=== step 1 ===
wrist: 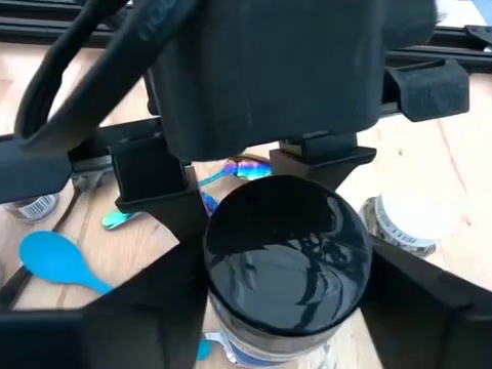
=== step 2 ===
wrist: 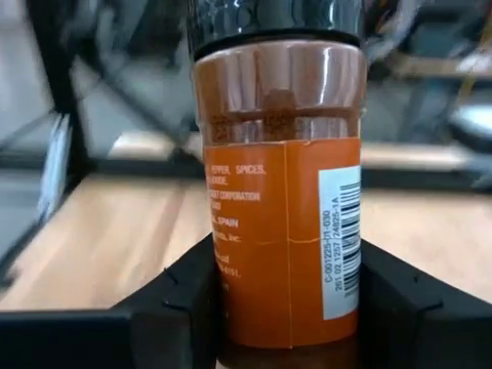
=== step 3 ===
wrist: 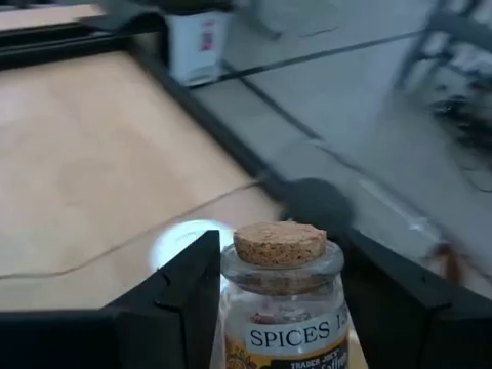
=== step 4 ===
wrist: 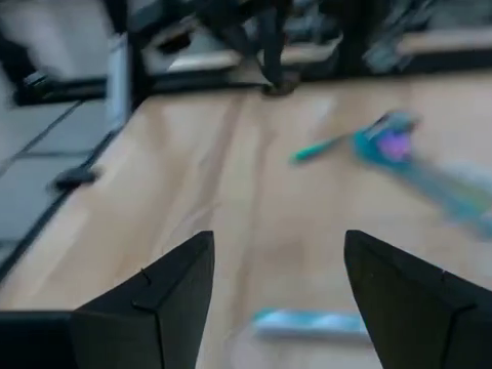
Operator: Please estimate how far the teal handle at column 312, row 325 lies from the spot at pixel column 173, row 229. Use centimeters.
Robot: 16.6 cm
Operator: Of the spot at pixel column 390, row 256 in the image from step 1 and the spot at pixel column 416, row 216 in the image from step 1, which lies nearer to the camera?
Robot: the spot at pixel column 390, row 256 in the image from step 1
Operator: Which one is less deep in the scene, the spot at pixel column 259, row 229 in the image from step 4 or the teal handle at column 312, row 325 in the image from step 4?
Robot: the teal handle at column 312, row 325 in the image from step 4
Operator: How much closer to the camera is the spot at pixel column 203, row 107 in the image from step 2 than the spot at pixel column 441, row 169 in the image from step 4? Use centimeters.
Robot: 26.6 cm
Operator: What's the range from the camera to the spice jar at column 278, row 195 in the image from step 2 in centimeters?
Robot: 7.0 cm
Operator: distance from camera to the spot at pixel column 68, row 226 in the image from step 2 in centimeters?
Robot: 46.4 cm
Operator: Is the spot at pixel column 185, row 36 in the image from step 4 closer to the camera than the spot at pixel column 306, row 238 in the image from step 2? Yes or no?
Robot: no
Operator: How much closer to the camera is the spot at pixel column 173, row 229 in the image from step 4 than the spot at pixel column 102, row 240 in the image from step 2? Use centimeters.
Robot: 11.0 cm
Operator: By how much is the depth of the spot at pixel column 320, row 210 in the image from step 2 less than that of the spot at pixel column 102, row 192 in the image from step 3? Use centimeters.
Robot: 24.7 cm
